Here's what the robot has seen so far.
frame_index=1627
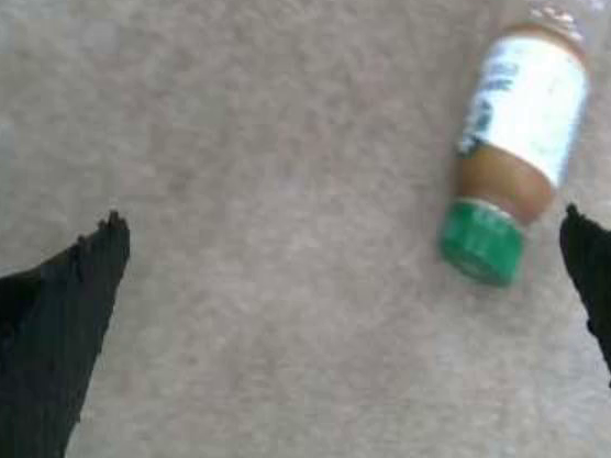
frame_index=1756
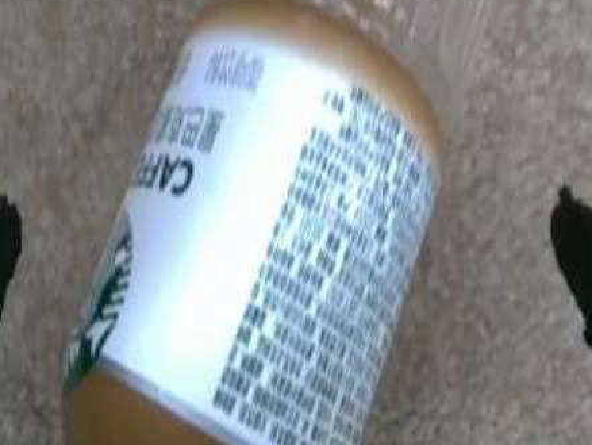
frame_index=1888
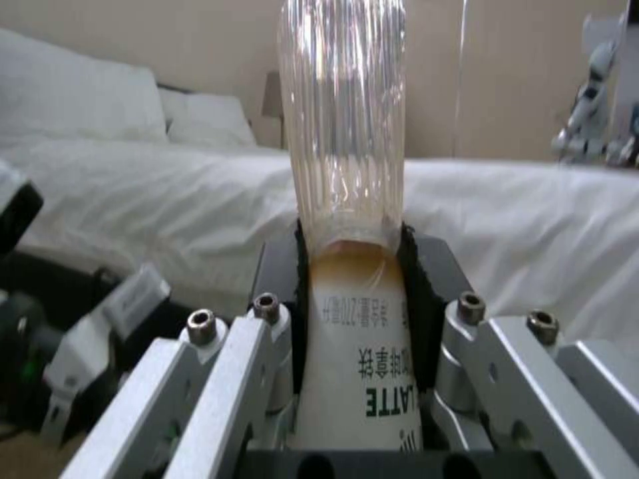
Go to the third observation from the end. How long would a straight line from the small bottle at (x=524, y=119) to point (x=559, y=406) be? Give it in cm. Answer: 11.7
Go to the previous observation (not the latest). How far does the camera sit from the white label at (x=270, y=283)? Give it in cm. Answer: 9.8
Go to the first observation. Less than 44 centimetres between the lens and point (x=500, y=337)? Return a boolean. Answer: true
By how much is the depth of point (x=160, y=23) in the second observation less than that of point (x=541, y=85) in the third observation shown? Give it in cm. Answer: 288.5
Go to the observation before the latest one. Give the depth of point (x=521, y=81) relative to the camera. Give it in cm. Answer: 15.8
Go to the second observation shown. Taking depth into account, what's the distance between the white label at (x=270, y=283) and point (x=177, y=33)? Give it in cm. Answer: 8.1
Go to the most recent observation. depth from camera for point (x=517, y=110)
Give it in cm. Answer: 314.9
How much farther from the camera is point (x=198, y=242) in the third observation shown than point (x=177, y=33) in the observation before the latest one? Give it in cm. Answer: 40.9
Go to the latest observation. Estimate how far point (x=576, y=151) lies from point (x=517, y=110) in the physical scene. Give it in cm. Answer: 76.7
